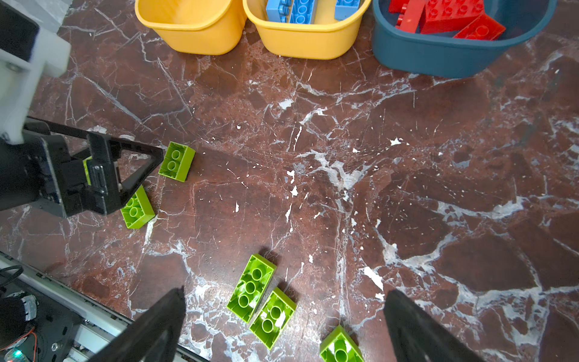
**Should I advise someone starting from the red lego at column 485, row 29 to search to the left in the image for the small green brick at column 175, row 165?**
Yes.

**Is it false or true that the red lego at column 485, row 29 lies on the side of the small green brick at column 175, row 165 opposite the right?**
False.

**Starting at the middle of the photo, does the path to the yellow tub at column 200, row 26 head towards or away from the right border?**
Away from.

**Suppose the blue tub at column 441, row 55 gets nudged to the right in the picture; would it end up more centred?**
No.

